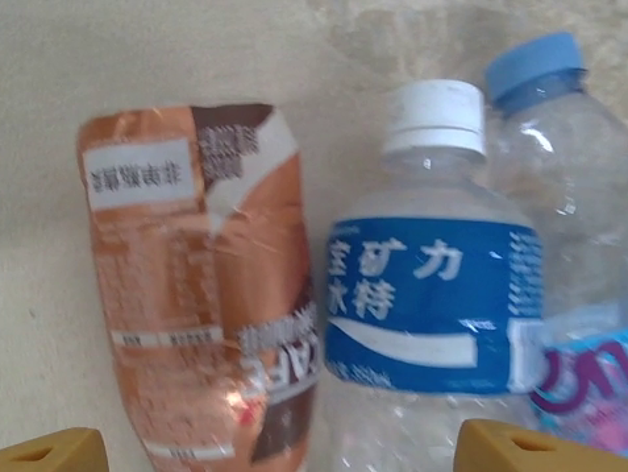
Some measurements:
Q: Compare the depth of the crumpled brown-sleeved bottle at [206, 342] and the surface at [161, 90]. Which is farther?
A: surface at [161, 90]
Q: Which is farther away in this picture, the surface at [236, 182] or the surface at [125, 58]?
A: surface at [125, 58]
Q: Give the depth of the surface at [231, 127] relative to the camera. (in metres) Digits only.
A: 0.118
